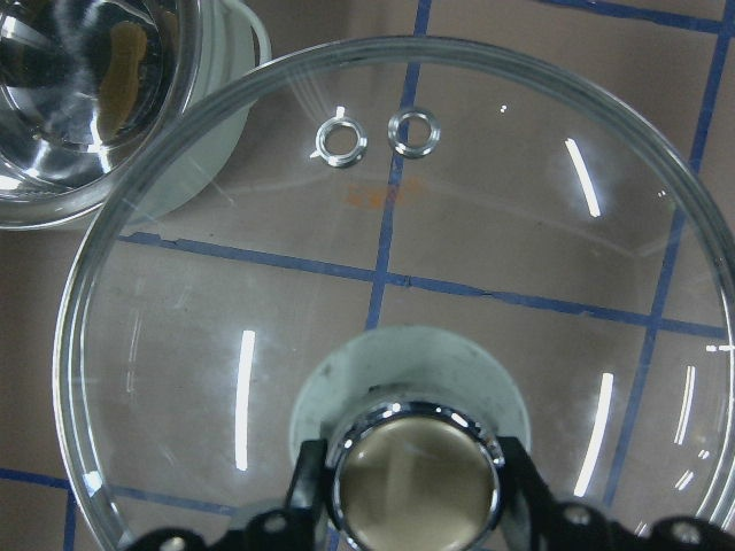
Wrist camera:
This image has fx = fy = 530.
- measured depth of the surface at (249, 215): 44.6 cm
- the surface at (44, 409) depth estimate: 46.8 cm
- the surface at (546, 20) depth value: 41.2 cm
